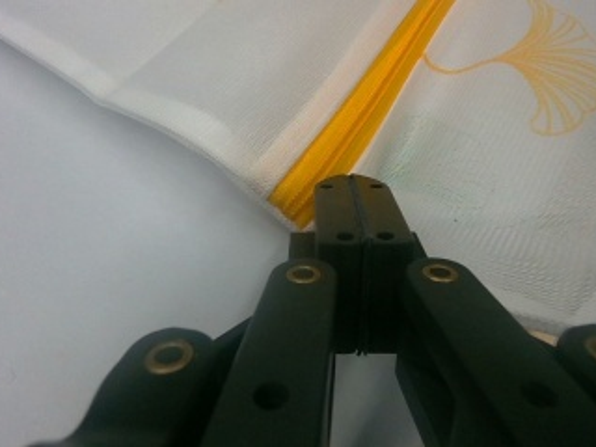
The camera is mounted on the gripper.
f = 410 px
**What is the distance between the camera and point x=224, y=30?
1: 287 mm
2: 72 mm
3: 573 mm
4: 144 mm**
4: 144 mm

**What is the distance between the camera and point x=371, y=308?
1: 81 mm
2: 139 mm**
1: 81 mm

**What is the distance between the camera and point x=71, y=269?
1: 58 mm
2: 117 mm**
2: 117 mm

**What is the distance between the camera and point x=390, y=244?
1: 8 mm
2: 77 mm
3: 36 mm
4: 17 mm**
2: 77 mm

